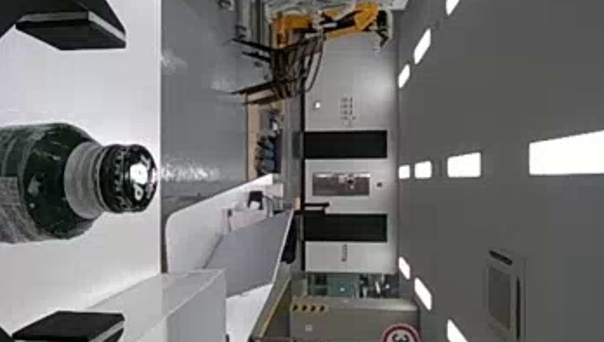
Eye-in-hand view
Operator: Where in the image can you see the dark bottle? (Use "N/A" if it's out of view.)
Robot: column 49, row 183
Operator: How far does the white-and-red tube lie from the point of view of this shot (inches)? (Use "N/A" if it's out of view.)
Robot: N/A
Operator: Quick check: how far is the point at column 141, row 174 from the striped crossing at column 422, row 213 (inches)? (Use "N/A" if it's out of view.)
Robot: N/A
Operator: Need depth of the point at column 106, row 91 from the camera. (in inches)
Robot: Looks like 14.9 inches.
